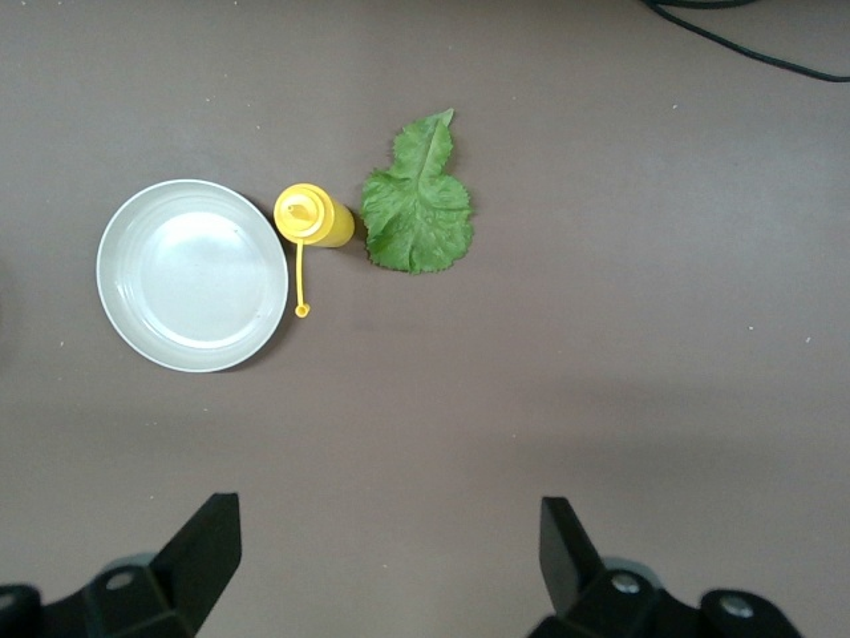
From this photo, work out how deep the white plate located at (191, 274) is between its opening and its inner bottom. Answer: 20 millimeters
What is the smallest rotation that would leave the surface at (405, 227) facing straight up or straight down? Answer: 6°
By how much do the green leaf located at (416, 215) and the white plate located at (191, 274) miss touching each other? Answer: 86 millimeters
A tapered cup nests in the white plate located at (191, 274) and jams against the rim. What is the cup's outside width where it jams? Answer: 187 millimeters
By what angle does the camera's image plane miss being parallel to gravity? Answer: 83°
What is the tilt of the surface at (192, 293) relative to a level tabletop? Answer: 1°
